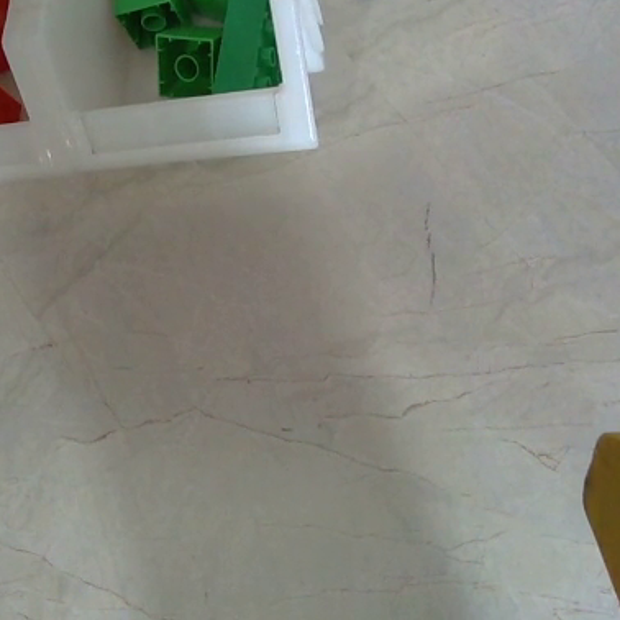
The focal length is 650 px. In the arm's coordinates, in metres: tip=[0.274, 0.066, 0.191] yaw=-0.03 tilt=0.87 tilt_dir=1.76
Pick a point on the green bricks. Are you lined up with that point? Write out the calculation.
Green bricks: at (197, 15)
Spot straight below the gripper: (379, 483)
Gap right in the picture ~ -0.076 m
Gap up in the picture ~ 0.233 m
Picture right, in the arm's axes = (cos(yaw), sin(yaw)) = (cos(-0.03), sin(-0.03)) = (1.000, -0.030)
Picture up, in the arm's axes = (-sin(yaw), cos(yaw)) = (0.030, 1.000)
Move = gap right * picture right + gap up * picture up = -0.076 * (1.000, -0.030) + 0.233 * (0.030, 1.000) = (-0.069, 0.235) m
Target = tip + move = (0.274, 0.066) + (-0.069, 0.235) = (0.205, 0.301) m
Distance to move = sqrt((-0.069)**2 + 0.235**2) = 0.245 m
Lined up (within 0.02 m)? 0.245 >= 0.02, so no
